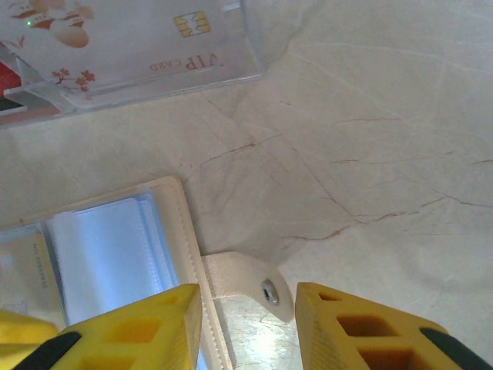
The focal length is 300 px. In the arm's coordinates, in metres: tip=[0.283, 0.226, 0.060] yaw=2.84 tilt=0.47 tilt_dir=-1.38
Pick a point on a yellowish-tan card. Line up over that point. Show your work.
Yellowish-tan card: pixel (28, 284)
Going straight down, the gripper lands at: (271, 257)
Error right in the picture ~ -0.139 m
Error up in the picture ~ -0.023 m
Picture right, in the arm's axes = (cos(yaw), sin(yaw)) = (cos(2.84), sin(2.84)) = (-0.955, 0.297)
Picture up, in the arm's axes = (-sin(yaw), cos(yaw)) = (-0.297, -0.955)
Move = error right * picture right + error up * picture up = -0.139 * (-0.955, 0.297) + (-0.023) * (-0.297, -0.955) = (0.140, -0.019) m
Goal = tip + move = (0.283, 0.226) + (0.140, -0.019) = (0.423, 0.207) m
Length of the move = sqrt(0.140**2 + (-0.019)**2) = 0.141 m
Lined up to begin with (within 0.02 m)? 0.141 >= 0.02, so no
